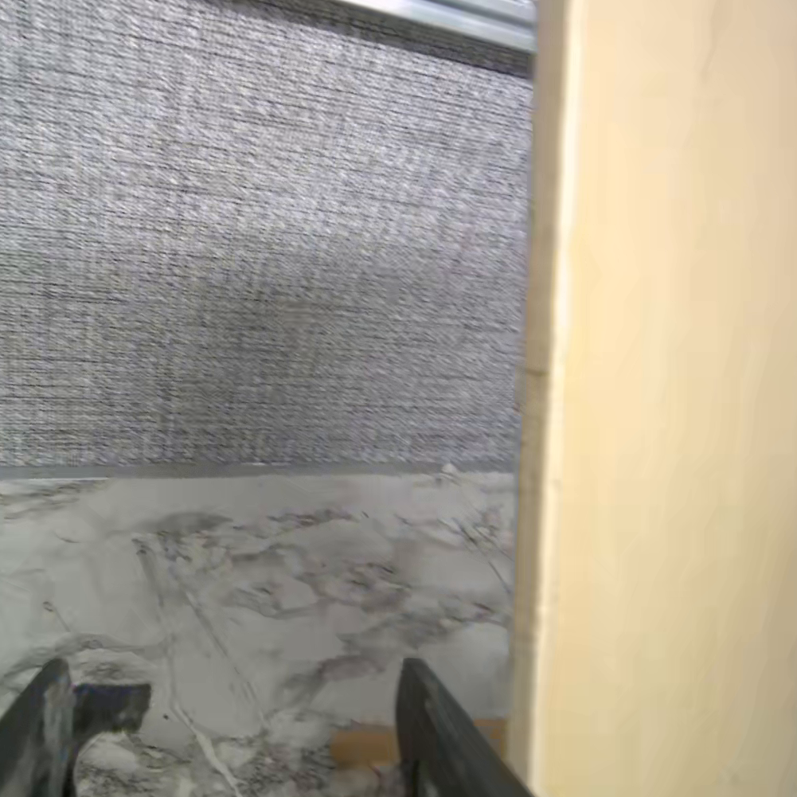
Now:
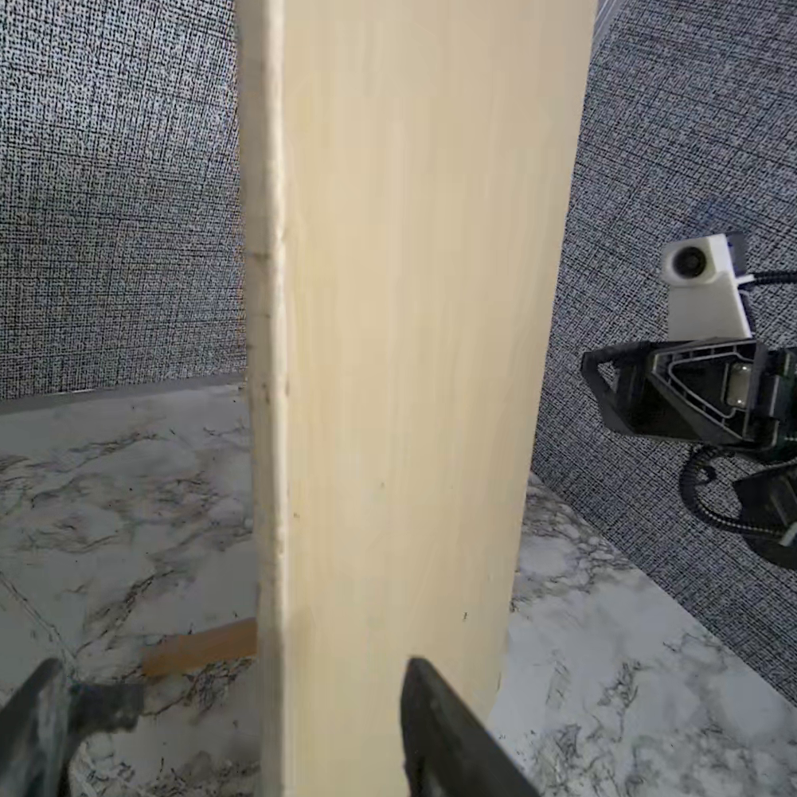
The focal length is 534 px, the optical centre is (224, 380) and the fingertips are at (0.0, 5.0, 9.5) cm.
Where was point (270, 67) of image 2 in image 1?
[558, 230]
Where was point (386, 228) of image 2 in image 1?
[648, 345]
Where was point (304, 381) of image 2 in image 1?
[568, 481]
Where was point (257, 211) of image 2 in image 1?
[538, 339]
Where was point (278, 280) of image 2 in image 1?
[553, 394]
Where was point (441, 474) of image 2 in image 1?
[704, 596]
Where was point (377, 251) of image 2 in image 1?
[639, 366]
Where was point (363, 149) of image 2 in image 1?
[629, 281]
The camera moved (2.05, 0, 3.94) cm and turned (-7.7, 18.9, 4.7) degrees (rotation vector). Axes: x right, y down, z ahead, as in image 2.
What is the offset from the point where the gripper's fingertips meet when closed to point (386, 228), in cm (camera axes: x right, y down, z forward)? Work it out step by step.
Match in image 1: (648, 345)
Lens distortion: small, but non-square pixels can throw off triangulation
Depth by eye ≈ 12.3 cm
Right of the camera ≈ 3.7 cm
Down from the camera ≈ -3.3 cm
From the fingertips = (right, down, depth) − fingertips = (3.7, -3.3, 12.3) − (0.0, 5.0, 9.5) = (3.7, -8.3, 2.8) cm
Would closing now pinch that exact spot? no
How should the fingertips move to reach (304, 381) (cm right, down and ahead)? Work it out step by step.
Match in image 1: (568, 481)
Lens distortion: small
With the camera's turn undone = (568, 481) rotated by (7.7, -18.9, -4.7) degrees = (357, 381)
Parallax in x = 357 − 304 = 53 px
Pixels from centre = 357 − 224 = 133 px
Depth = (focal length × move right − pixels from centre × move ahead) / parallax = (534 × 2.05 − 133 × 3.94) / 53 = (1094.7 − 524.02) / 53 = 570.68 / 53 = 10.8 cm
Right of the camera = (x − centre x) × depth / focal length = (304 − 224) × 10.8 / 534 = 1.6 cm
Down from the camera = (y − centre y) × depth / focal length = (381 − 380) × 10.8 / 534 = 0.0 cm
From the fingertips = (right, down, depth) − fingertips = (1.6, 0.0, 10.8) − (0.0, 5.0, 9.5) = (1.6, -5.0, 1.3) cm
Would closing now pinch that exact spot? no
